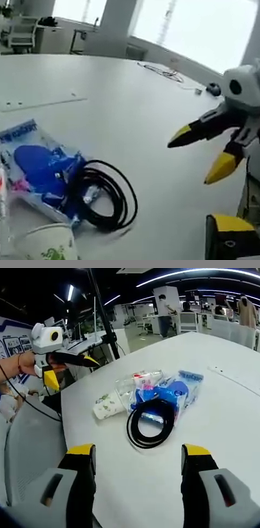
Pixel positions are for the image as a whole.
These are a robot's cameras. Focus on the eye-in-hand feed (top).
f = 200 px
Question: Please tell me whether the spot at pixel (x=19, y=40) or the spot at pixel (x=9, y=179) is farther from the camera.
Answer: spot at pixel (x=19, y=40)

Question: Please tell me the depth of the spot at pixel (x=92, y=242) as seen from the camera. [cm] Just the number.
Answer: 23.9

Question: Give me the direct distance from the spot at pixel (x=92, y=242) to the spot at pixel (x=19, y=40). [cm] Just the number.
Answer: 338.8

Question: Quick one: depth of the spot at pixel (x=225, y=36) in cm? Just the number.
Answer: 208.1

